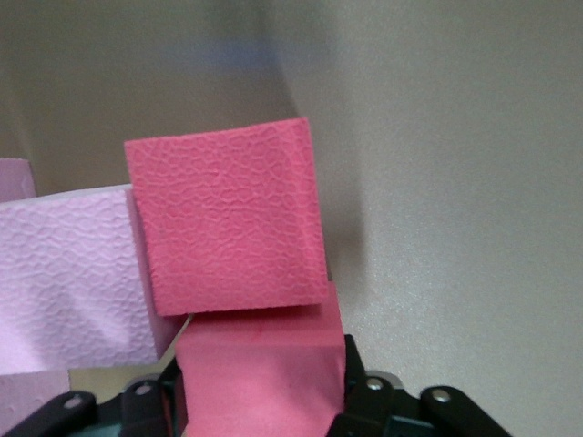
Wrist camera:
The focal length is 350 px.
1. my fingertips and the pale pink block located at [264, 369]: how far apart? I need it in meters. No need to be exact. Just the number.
0.04
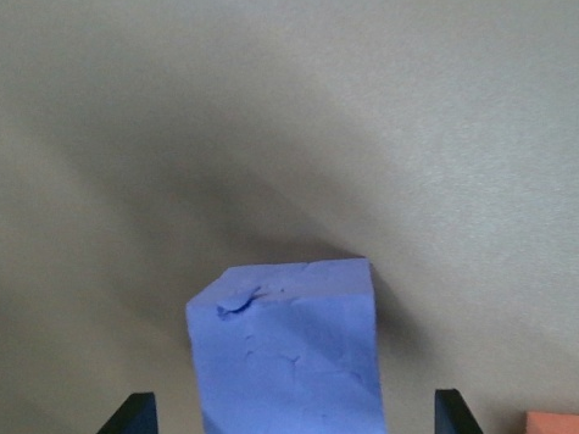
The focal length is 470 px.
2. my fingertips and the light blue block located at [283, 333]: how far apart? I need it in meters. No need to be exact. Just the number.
0.03
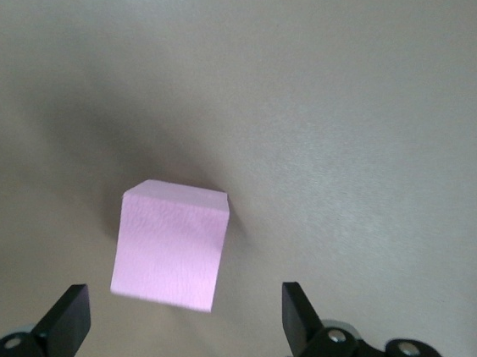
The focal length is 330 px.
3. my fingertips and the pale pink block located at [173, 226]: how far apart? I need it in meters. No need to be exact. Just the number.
0.03
